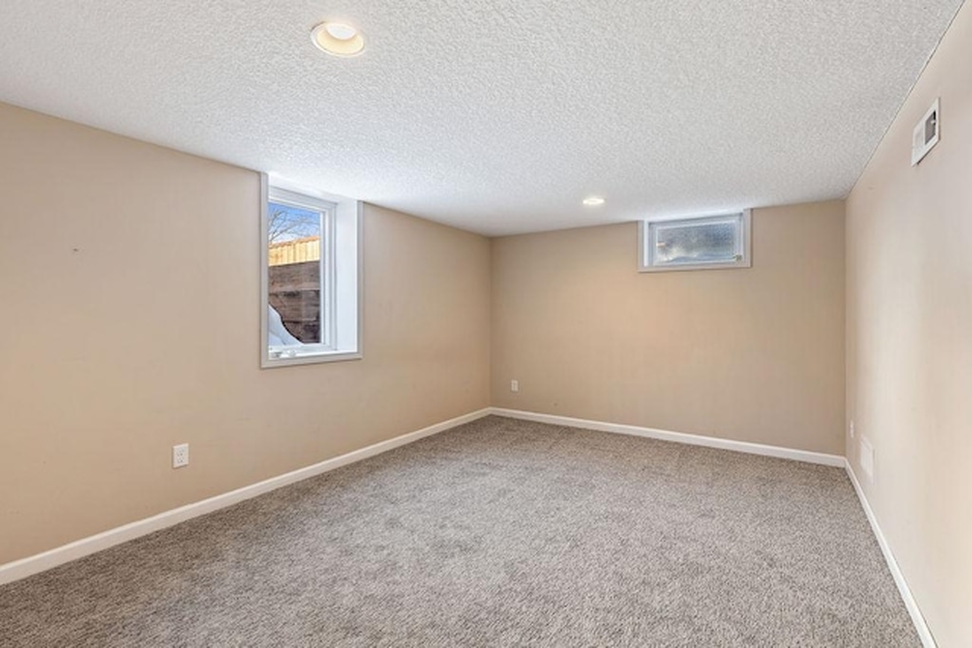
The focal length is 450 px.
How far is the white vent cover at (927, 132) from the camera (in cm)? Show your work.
Edges: (937, 99), (912, 165)
Real size ≈ 26.0 cm
Apparent size = √((937 − 912)² + (165 − 99)²) = 71 px
Depth = focal length × real size ÷ apparent size = 450 × 26.0 ÷ 71 = 164.8 cm
